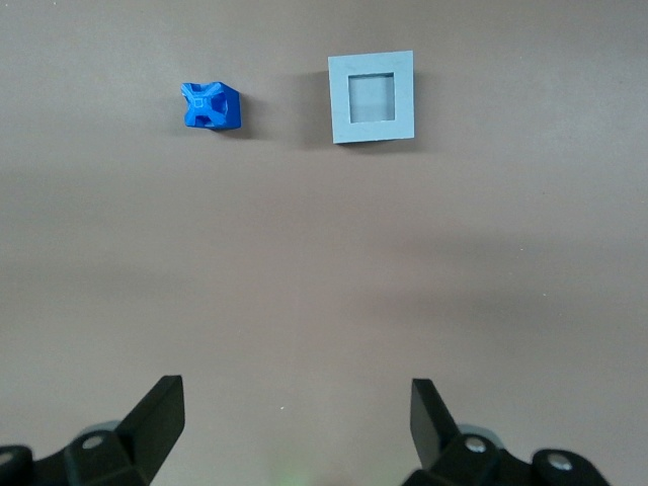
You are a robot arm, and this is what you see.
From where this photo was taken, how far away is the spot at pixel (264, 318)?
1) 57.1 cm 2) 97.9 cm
1
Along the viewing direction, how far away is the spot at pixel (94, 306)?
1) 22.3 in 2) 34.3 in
1
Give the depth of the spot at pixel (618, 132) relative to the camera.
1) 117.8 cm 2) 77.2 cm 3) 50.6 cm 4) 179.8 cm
3
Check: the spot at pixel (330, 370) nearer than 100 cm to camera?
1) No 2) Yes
2
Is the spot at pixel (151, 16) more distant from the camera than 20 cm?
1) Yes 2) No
1
